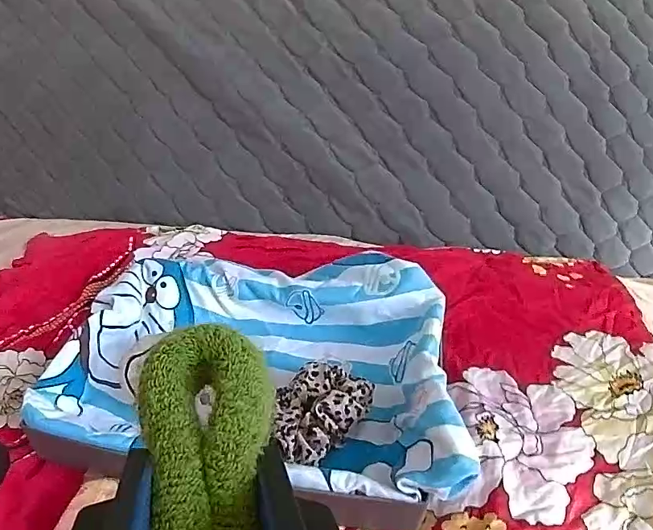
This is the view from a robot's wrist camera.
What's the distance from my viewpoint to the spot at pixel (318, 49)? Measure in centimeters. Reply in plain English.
I'd say 61.8 centimetres.
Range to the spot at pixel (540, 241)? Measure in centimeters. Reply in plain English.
Roughly 66.6 centimetres from the viewpoint.
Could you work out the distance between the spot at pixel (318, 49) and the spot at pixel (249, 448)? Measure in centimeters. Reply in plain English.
I get 61.1 centimetres.
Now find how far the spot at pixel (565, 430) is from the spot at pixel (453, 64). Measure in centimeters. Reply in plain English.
Around 46.4 centimetres.
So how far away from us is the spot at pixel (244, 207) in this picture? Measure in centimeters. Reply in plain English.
About 70.2 centimetres.
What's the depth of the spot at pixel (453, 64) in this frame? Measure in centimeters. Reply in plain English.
The camera is 60.5 centimetres from the spot at pixel (453, 64).
